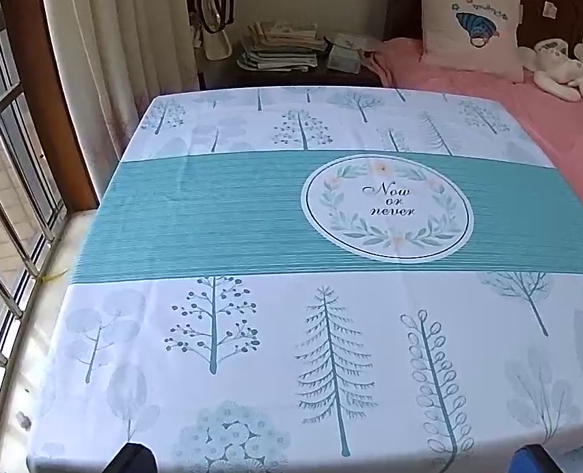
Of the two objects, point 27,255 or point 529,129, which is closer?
point 27,255

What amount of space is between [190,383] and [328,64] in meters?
1.177

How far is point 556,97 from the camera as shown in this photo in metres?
1.197

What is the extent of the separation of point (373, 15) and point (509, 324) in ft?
4.769

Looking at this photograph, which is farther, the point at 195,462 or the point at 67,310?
the point at 67,310

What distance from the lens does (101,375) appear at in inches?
12.77

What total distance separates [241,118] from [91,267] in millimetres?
340

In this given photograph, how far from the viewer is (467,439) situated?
27.4cm

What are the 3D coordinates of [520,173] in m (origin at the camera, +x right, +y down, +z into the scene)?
(0.329, -0.108, 0.552)

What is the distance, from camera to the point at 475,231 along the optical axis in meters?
0.451

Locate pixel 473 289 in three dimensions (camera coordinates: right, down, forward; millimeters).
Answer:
(179, 47, 387)

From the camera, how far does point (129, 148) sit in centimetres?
59.6

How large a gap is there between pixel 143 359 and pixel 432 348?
25.1cm

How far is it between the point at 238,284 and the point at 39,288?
698 millimetres

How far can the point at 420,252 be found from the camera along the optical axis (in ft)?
1.387

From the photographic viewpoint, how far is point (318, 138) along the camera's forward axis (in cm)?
59.3

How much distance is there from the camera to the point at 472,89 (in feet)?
3.641

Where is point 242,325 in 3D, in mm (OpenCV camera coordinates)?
(-43, 76, 360)

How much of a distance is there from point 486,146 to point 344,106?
0.772 feet

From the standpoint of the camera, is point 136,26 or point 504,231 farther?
point 136,26

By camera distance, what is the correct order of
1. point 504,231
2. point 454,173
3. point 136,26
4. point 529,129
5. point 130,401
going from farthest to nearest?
point 529,129 > point 136,26 > point 454,173 > point 504,231 > point 130,401

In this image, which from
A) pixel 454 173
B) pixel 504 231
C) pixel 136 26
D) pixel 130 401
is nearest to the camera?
pixel 130 401

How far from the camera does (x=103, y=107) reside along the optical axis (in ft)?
2.666
